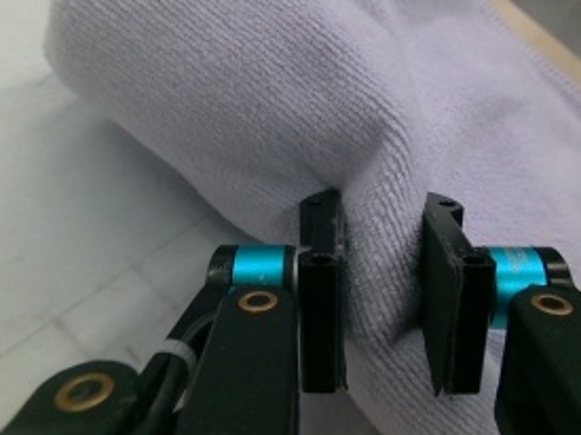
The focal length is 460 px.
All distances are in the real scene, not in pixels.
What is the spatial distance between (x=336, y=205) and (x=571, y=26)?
8.315ft

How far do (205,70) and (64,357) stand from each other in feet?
0.220

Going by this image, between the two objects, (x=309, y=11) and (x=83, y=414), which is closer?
(x=83, y=414)

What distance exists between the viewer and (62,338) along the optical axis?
100mm

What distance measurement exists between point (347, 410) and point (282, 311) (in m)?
0.060

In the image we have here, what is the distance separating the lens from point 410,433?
0.083 m

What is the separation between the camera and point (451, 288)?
0.071m

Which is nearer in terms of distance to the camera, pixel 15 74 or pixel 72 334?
pixel 72 334

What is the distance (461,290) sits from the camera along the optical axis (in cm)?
6.9

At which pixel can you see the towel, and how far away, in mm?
[307, 83], 100 mm

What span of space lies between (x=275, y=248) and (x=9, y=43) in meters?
0.110

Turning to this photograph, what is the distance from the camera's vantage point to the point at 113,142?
0.130 meters

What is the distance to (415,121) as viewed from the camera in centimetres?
9.0

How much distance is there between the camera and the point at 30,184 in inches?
4.57

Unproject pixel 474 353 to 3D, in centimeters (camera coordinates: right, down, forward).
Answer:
(3.0, 2.2, 7.2)

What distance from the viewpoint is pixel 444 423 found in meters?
0.081

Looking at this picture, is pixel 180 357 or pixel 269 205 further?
pixel 269 205

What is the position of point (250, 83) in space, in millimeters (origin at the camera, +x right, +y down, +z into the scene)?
(-9, -29, 101)
